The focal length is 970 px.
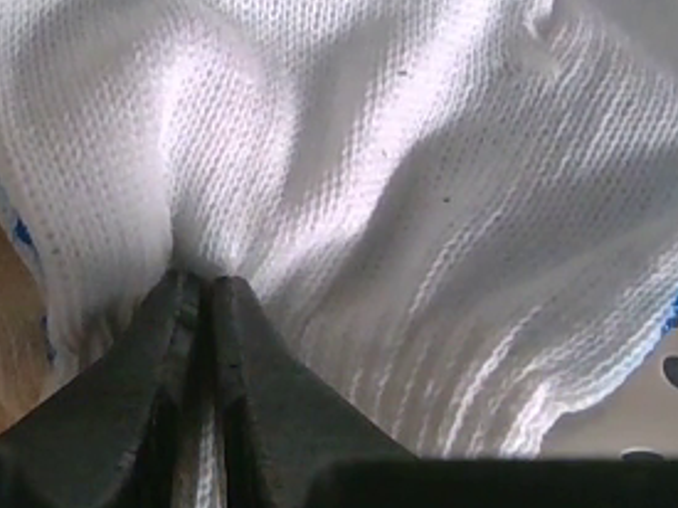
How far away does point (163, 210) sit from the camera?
0.422ft

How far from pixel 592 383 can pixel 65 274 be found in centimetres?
7.4

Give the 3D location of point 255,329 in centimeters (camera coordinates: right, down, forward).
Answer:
(-1.0, 0.9, 11.7)

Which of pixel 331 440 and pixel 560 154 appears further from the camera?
pixel 560 154

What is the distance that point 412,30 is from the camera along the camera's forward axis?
144 millimetres

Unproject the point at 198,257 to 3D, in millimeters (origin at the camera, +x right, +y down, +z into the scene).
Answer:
(-20, 1, 135)

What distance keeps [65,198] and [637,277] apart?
80mm

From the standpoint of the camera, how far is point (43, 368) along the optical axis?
5.05 inches

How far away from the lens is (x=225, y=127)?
134 millimetres

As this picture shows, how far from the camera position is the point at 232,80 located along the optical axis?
0.442 feet

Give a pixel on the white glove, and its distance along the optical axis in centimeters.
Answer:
[302,45], 14.2 centimeters

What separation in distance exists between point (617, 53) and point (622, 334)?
42mm

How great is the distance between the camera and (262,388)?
0.320 ft

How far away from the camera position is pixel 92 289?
123 millimetres

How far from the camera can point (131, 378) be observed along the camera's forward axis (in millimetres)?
98

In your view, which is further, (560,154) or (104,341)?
(560,154)

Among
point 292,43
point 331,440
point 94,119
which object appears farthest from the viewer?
point 292,43
